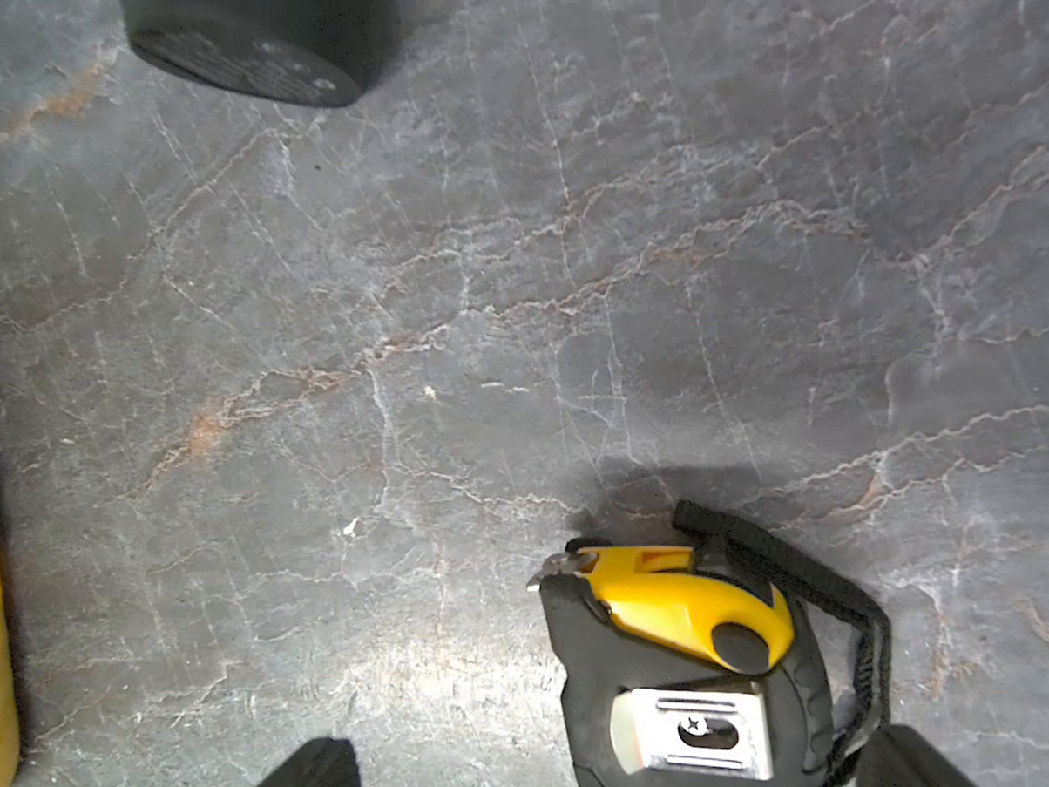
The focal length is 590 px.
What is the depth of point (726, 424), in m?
0.152
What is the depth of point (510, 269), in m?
0.157
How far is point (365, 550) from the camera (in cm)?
17.9
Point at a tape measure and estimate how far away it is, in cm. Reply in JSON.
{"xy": [709, 750], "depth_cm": 12.9}
